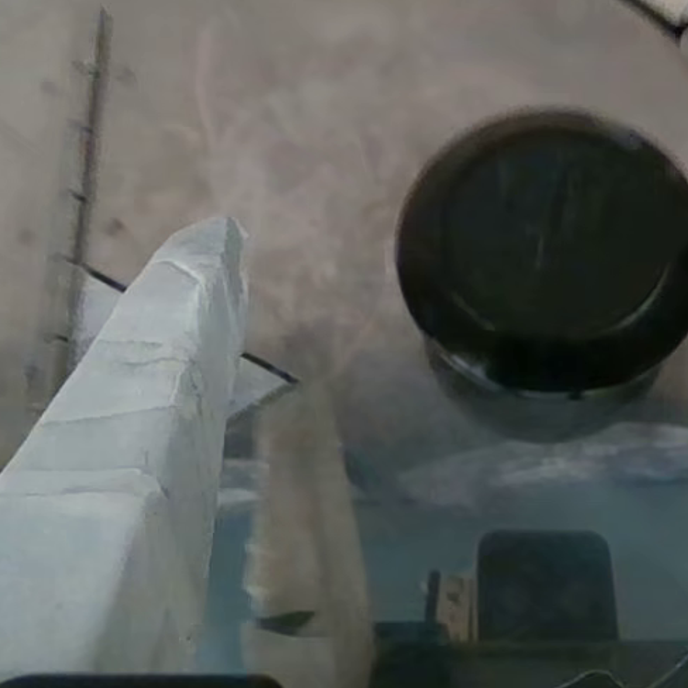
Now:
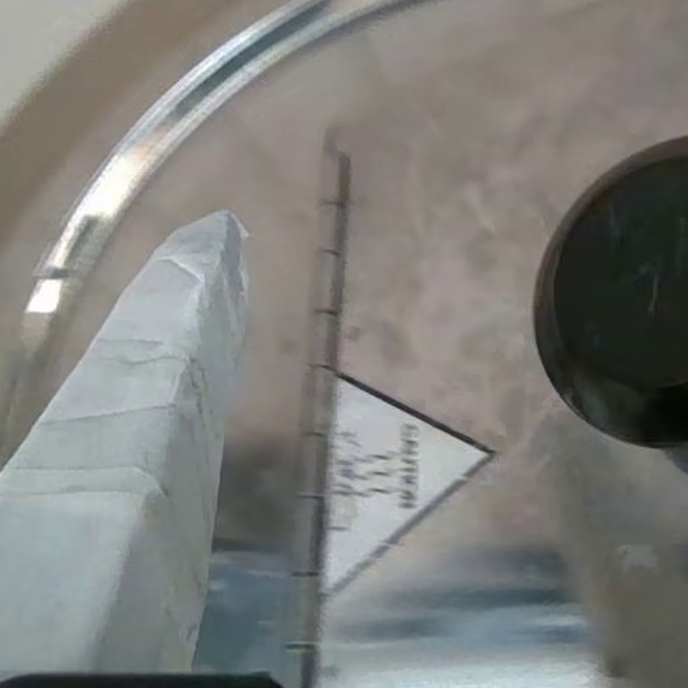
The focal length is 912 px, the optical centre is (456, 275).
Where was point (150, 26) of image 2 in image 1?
out of view
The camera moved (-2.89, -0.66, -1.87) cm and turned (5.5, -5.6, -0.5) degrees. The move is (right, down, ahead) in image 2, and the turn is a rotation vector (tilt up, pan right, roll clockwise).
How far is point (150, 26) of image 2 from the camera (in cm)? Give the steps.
Match in image 1: out of view, so can't triangulate
Estimated depth ≈ 22.9 cm
